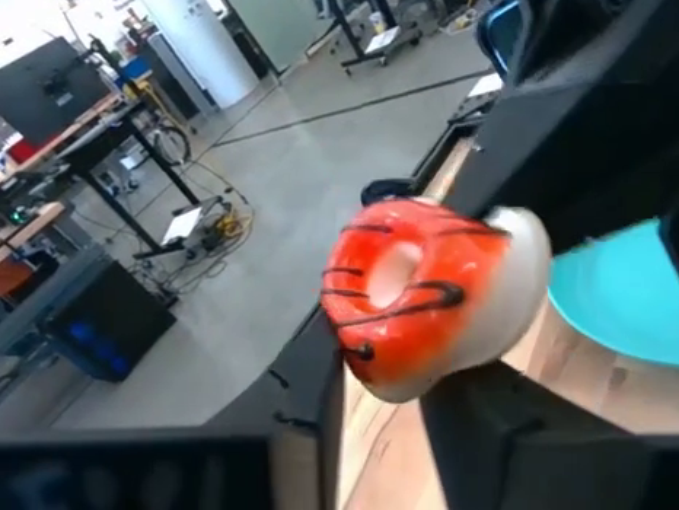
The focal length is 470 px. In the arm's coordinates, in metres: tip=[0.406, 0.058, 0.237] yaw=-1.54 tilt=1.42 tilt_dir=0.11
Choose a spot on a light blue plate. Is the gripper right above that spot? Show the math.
Light blue plate: pixel (624, 300)
Where the gripper would land: (385, 334)
Error right in the picture ≈ 0.117 m
Error up in the picture ≈ 0.191 m
Picture right, in the arm's axes = (cos(yaw), sin(yaw)) = (cos(-1.54), sin(-1.54)) = (0.031, -1.000)
Picture up, in the arm's axes = (-sin(yaw), cos(yaw)) = (1.000, 0.031)
Move = error right × picture right + error up × picture up = 0.117 × (0.031, -1.000) + 0.191 × (1.000, 0.031) = (0.195, -0.111) m
Goal = tip + move = (0.406, 0.058) + (0.195, -0.111) = (0.601, -0.053) m
Distance to move = √(0.195² + (-0.111)²) = 0.224 m
Lined up (within 0.02 m)? 0.224 ≥ 0.02, so no
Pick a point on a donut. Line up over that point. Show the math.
Donut: pixel (436, 274)
Where the gripper would land: (385, 334)
Error right in the picture ≈ 0.017 m
Error up in the picture ≈ -0.019 m, ignoring height (the point only appears above the landing spot because of the viewpoint)
Picture right, in the arm's axes = (cos(yaw), sin(yaw)) = (cos(-1.54), sin(-1.54)) = (0.031, -1.000)
Picture up, in the arm's axes = (-sin(yaw), cos(yaw)) = (1.000, 0.031)
Move = error right × picture right + error up × picture up = 0.017 × (0.031, -1.000) + (-0.019) × (1.000, 0.031) = (-0.018, -0.018) m
Goal = tip + move = (0.406, 0.058) + (-0.018, -0.018) = (0.388, 0.040) m
Distance to move = √((-0.018)² + (-0.018)²) = 0.025 m
Lined up before the move (within 0.02 m)? 0.025 ≥ 0.02, so no
